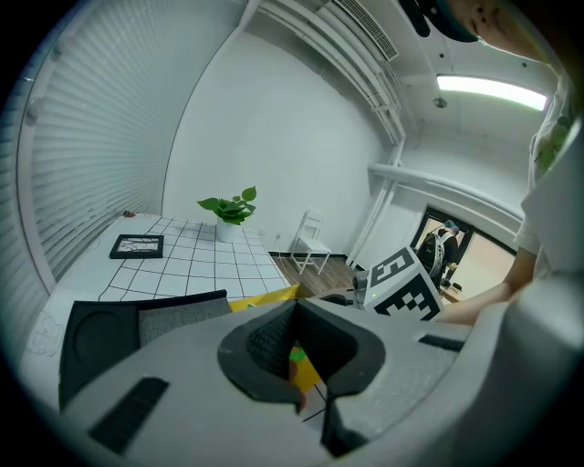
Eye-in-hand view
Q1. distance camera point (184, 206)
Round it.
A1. 111 cm

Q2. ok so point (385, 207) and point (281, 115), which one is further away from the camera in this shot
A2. point (385, 207)

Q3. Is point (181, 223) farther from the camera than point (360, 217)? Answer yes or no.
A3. no

